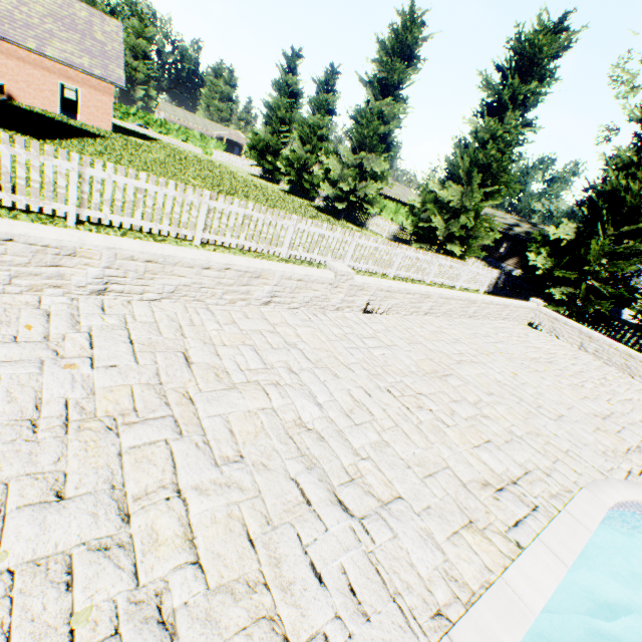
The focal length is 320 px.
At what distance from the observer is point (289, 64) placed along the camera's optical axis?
30.8 metres

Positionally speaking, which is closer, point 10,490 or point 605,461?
point 10,490

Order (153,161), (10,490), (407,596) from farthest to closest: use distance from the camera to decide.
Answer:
(153,161), (407,596), (10,490)

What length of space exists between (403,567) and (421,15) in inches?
1119

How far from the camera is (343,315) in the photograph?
6926 millimetres

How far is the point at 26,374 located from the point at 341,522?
10.1 feet

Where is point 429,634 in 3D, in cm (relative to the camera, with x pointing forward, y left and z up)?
(216, -73, -211)

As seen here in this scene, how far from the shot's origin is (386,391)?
187 inches

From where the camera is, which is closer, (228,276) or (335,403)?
(335,403)

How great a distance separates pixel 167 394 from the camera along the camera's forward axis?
3242mm

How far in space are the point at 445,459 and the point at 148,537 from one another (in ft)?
10.3

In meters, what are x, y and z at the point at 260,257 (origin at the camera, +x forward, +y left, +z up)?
(8.88, 1.68, 1.76)

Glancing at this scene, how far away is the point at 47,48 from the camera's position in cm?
2144

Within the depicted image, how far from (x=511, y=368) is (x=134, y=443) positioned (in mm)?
7813

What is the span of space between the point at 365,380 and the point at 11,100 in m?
31.5

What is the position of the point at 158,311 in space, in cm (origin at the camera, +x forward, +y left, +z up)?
(456, 230, 14)

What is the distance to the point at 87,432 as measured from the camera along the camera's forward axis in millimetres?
2598

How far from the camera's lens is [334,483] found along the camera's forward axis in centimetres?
299

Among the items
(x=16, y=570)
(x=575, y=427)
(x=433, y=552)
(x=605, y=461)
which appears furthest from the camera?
(x=575, y=427)

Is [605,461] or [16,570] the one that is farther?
[605,461]

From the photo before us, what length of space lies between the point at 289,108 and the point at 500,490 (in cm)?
3690

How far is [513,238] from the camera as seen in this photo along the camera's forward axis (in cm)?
3794

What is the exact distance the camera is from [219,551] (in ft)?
7.13
